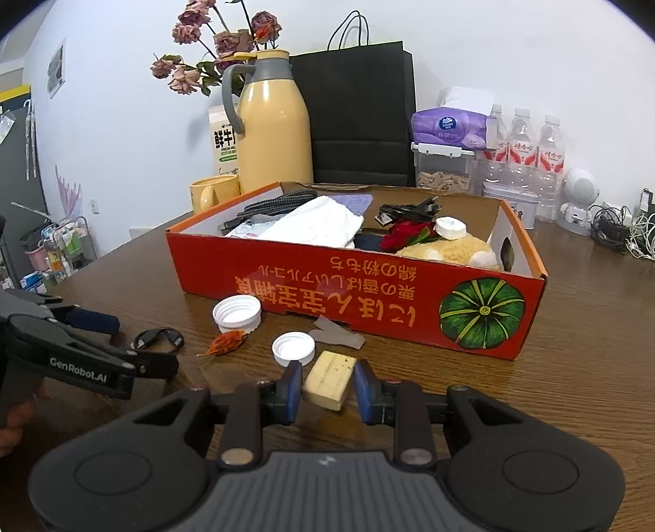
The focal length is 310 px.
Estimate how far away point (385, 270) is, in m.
0.196
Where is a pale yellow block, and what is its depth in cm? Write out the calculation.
Location: (329, 379)
Edges: (308, 374), (348, 385)
Span in pixels = sqrt((348 - 308)^2 + (385 - 374)^2) = 41 px
Real span: about 2.0 cm
Distance = focal length * real span / span in pixels = 310 * 2.0 / 41 = 15.1 cm
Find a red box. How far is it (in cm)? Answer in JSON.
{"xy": [410, 295], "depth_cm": 19.9}
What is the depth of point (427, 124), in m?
0.444
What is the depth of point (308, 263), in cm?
21.7
